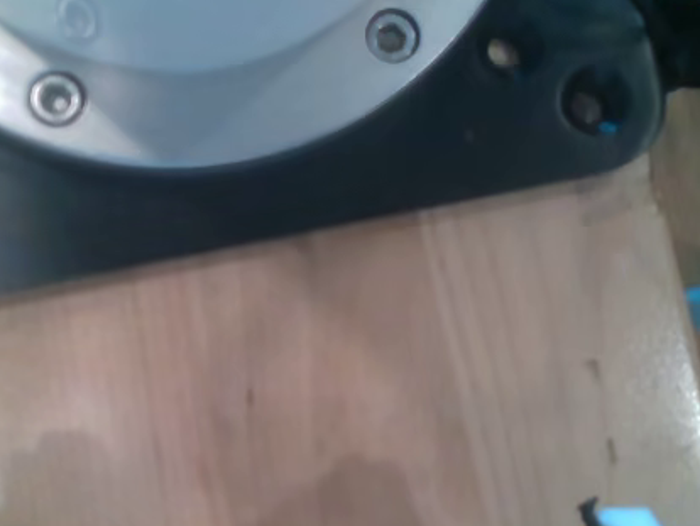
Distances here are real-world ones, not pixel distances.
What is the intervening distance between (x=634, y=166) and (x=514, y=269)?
2.8 cm

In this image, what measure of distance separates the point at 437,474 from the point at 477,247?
3.9 centimetres

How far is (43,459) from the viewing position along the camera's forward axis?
0.551ft

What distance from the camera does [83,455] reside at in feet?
0.55

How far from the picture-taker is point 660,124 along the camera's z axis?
179mm

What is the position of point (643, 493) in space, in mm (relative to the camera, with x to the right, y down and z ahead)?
(49, 39, 178)

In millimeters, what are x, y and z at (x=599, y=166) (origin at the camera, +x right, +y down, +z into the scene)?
(42, -16, 177)

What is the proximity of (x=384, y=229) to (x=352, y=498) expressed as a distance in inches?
1.79

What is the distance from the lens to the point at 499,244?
0.585 ft

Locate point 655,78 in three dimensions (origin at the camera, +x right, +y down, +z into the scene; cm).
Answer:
(5.2, -3.1, 17.9)

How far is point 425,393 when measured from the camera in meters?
0.17

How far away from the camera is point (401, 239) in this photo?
0.18m

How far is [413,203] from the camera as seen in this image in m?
0.17

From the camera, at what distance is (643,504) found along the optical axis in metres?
0.18

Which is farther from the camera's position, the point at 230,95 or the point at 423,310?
the point at 423,310

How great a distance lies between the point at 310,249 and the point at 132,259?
3.0 centimetres

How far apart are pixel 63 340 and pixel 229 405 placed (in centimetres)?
3.0

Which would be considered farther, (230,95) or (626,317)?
(626,317)

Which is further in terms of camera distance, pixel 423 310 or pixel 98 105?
pixel 423 310

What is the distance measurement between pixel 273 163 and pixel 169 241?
0.077 feet

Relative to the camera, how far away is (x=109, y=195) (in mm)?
160
